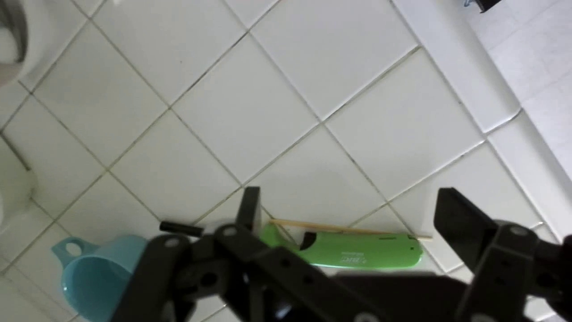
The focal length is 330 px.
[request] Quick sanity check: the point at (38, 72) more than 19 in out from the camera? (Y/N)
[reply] N.
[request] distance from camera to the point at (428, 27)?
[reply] Approximately 11.2 in.
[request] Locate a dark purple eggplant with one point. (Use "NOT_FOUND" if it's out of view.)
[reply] NOT_FOUND
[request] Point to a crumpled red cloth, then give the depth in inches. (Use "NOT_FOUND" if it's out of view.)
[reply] NOT_FOUND
